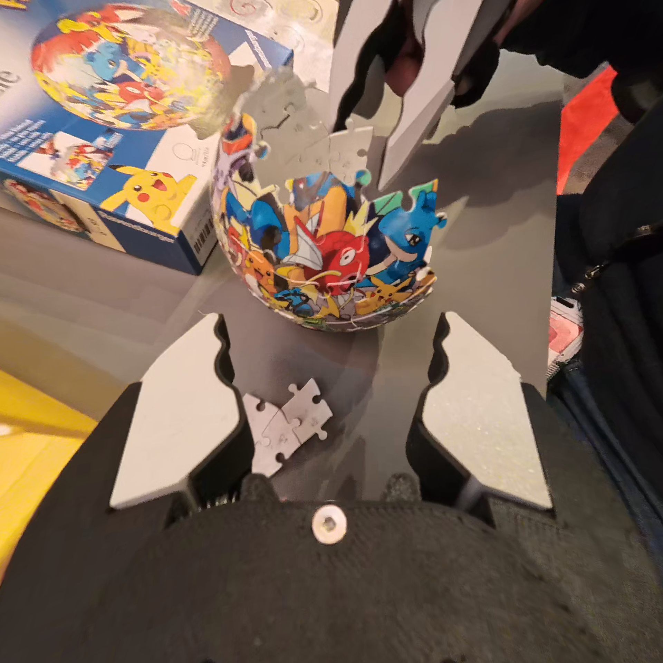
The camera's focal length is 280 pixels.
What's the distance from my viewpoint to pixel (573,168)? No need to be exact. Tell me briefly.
Relative to the camera, pixel (573,168) sits at a depth of 1.43 metres.
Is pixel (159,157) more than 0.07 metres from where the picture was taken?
Yes
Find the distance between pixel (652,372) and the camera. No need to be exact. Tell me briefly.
Pixel (652,372) is at a depth of 0.19 metres.
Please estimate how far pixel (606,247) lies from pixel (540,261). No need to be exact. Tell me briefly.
The Euclidean distance from pixel (606,247) to pixel (540,261) measures 0.04 metres.
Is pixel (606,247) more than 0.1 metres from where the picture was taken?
Yes
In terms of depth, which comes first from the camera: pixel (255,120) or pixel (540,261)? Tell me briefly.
In the depth comparison of pixel (255,120) and pixel (540,261), the closer one is pixel (255,120).
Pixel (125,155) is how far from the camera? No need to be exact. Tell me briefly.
The camera is separated from pixel (125,155) by 0.16 metres.
